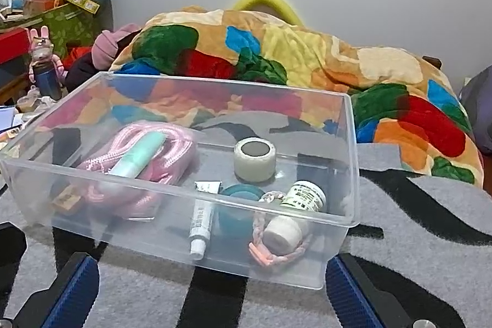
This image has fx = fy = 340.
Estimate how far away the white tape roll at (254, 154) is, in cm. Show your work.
Real size ≈ 3.6 cm
Edge pixels: (233, 160), (276, 160)
Apparent size = 276 − 233 = 43 px
Distance = focal length × real size ÷ apparent size = 340 × 3.6 ÷ 43 = 28.5 cm
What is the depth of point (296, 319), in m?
0.194
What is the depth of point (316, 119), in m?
0.299
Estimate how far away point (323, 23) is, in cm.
152.1
